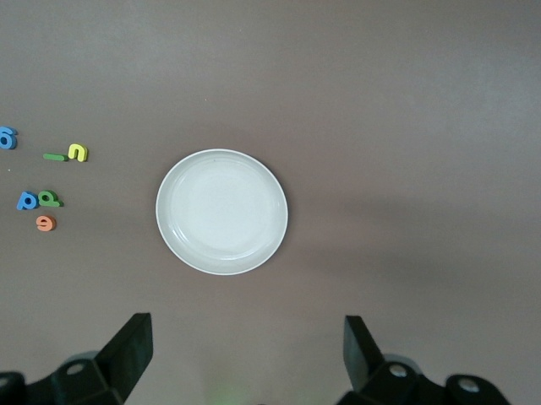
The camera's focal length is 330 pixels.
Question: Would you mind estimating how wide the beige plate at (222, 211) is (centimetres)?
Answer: 20.0 centimetres

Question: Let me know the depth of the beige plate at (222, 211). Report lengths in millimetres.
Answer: 513 millimetres

